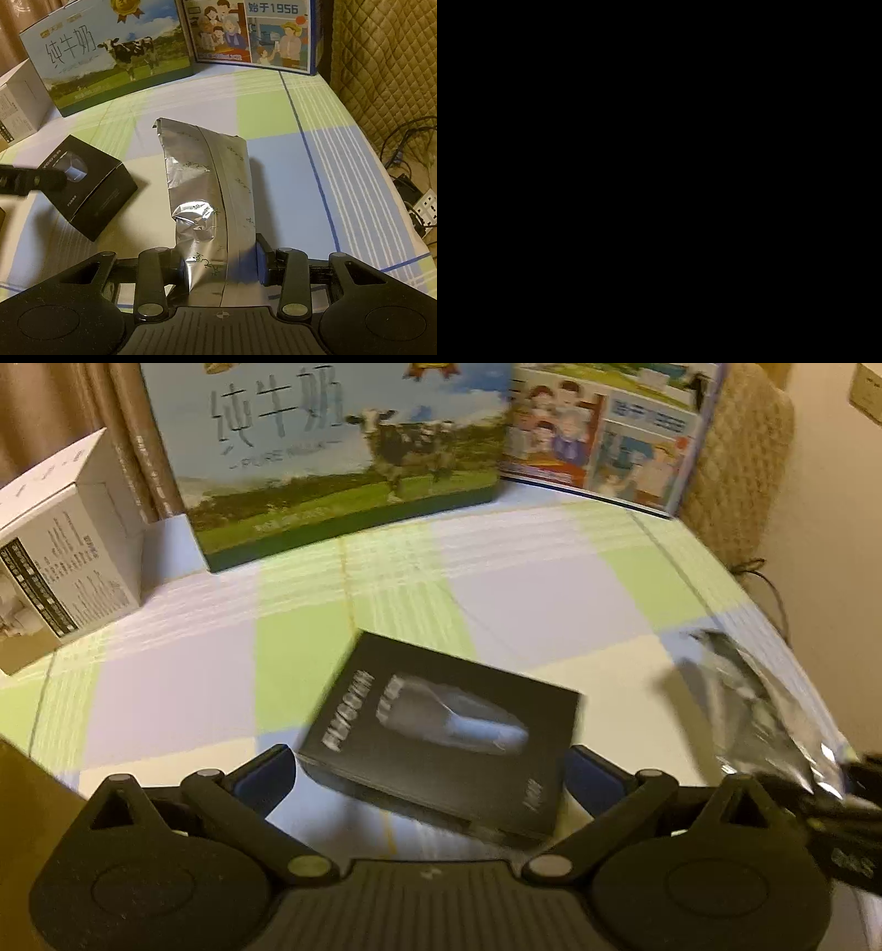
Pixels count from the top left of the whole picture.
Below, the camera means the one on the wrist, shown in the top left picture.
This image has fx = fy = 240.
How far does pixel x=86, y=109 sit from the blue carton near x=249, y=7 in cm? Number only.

34.1

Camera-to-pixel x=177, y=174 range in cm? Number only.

12.9

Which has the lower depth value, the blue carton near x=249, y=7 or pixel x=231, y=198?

pixel x=231, y=198

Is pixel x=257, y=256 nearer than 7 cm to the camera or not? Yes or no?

no

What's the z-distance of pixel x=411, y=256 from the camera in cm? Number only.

16.0

